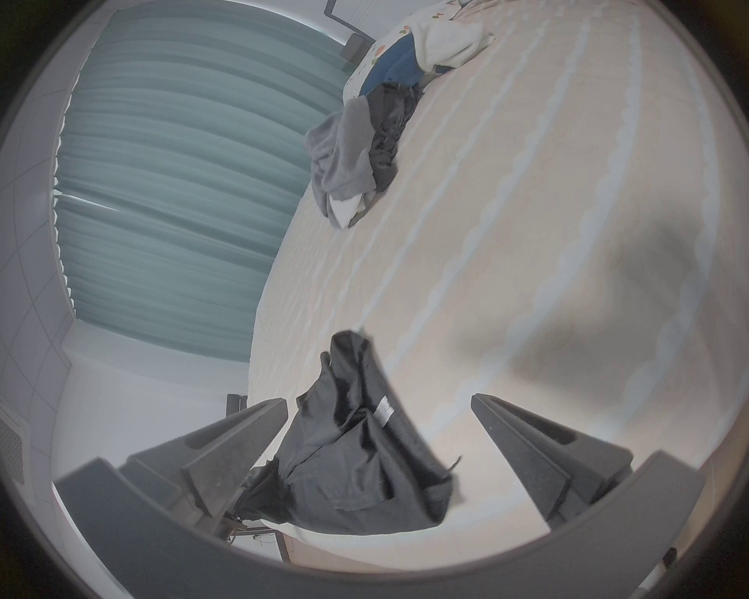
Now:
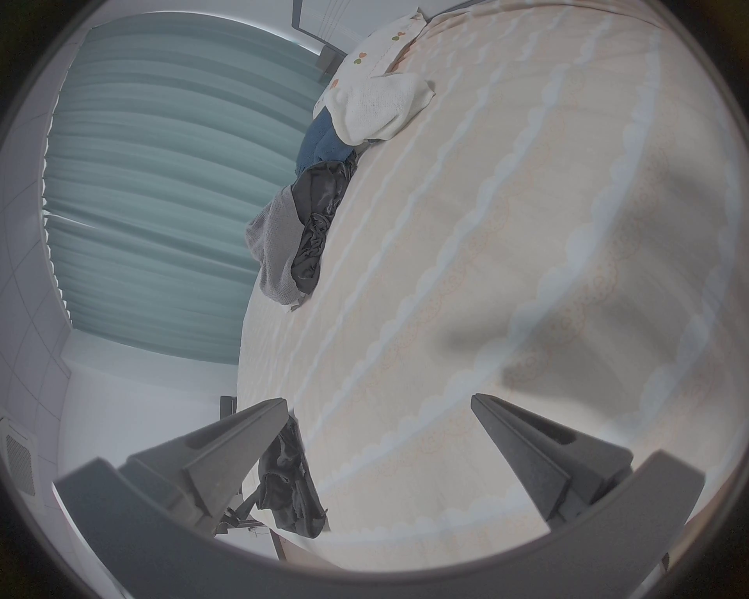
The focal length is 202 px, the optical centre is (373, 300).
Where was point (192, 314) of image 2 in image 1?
[202, 304]
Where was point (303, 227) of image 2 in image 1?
[374, 132]
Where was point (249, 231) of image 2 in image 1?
[312, 134]
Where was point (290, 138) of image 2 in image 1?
[314, 121]
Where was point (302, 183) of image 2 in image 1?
[376, 93]
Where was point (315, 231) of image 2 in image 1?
[387, 137]
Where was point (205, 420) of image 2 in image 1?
[207, 420]
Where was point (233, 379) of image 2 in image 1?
[243, 372]
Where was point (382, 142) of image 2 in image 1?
[451, 69]
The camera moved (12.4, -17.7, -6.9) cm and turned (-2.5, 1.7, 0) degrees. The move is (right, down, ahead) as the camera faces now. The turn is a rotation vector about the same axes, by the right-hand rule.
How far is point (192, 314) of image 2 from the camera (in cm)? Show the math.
In image 1: (202, 304)
Lens distortion: too large to triangulate
Depth by eye ≈ 168.3 cm
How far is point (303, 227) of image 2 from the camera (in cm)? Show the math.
In image 1: (374, 132)
Lens distortion: too large to triangulate
Depth by eye ≈ 35.6 cm
